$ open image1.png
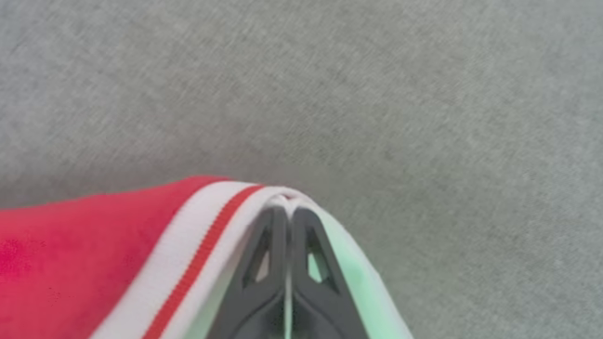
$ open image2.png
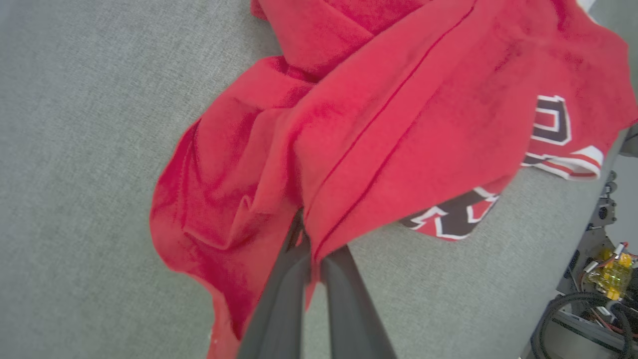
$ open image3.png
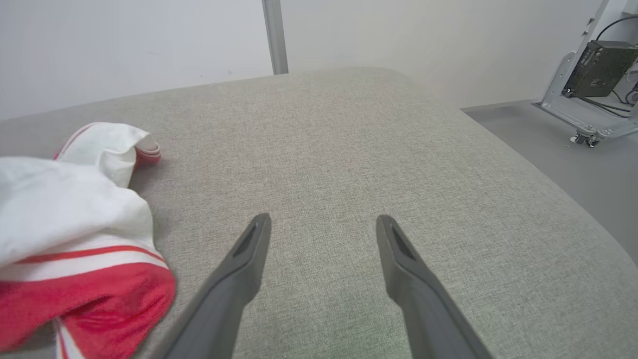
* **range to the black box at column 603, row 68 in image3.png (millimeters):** 924
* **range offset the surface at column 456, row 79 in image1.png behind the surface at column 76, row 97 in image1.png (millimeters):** 44
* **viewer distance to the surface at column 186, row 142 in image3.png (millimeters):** 274
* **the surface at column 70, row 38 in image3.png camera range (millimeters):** 492
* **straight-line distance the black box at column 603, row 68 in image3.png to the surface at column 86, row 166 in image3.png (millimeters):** 1480
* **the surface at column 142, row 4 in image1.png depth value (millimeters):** 176
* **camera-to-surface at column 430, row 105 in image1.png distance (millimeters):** 203
